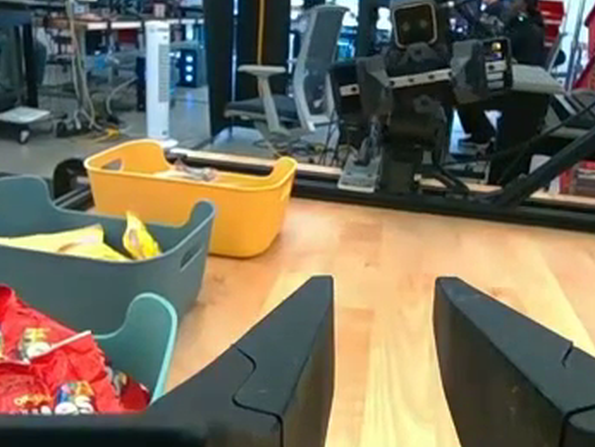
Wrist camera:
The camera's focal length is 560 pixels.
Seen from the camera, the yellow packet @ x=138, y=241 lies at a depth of 42.8 centimetres.
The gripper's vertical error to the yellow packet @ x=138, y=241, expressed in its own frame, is 11.8 centimetres down.
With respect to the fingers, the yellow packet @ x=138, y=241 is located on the left.
